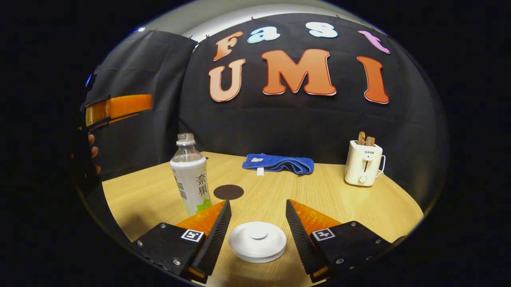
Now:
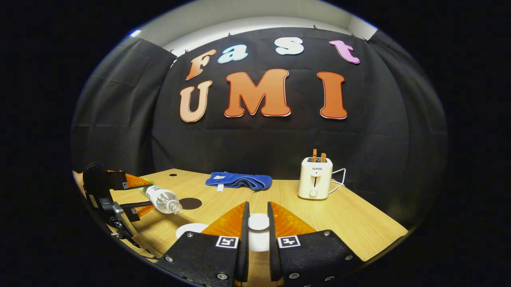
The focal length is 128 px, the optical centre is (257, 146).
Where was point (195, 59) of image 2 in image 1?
[220, 41]
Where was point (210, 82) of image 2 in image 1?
[242, 60]
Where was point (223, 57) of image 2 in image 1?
[252, 38]
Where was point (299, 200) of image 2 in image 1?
[346, 187]
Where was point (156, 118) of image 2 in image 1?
[182, 101]
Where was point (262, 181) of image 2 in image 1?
[306, 164]
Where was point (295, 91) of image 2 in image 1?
[337, 72]
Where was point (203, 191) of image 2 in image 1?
[241, 176]
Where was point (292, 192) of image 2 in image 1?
[337, 178]
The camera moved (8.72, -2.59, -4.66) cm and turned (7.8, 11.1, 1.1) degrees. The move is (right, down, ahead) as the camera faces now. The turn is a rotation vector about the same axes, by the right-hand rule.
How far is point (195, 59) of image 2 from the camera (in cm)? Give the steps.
Match in image 1: (220, 41)
Lens distortion: too large to triangulate
Depth by eye ≈ 73.7 cm
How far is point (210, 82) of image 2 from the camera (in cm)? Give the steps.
Match in image 1: (242, 60)
Lens distortion: too large to triangulate
Depth by eye ≈ 67.3 cm
